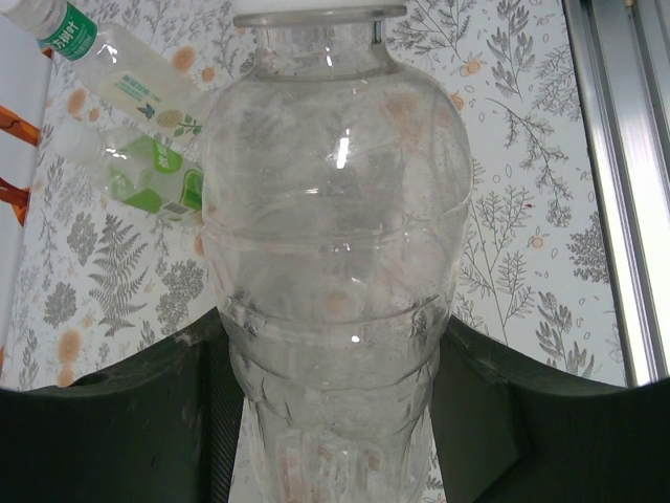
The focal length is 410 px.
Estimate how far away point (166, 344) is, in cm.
9.2
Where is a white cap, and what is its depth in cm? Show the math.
Pixel: (77, 141)
Edge pixels: (69, 159), (85, 125)
Size in pixels = sqrt((85 - 69)**2 + (159 - 125)**2) = 38 px
Actual size ~ 3.0 cm
Distance = focal length * actual size / size in pixels = 410 * 3.0 / 38 = 32.4 cm
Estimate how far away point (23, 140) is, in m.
0.642
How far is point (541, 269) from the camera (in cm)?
31.4
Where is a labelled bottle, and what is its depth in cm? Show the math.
Pixel: (115, 63)
Edge pixels: (84, 86), (127, 30)
Size in pixels = sqrt((127 - 84)**2 + (86 - 30)**2) = 71 px
Actual size ~ 6.7 cm
Distance = focal length * actual size / size in pixels = 410 * 6.7 / 71 = 38.7 cm
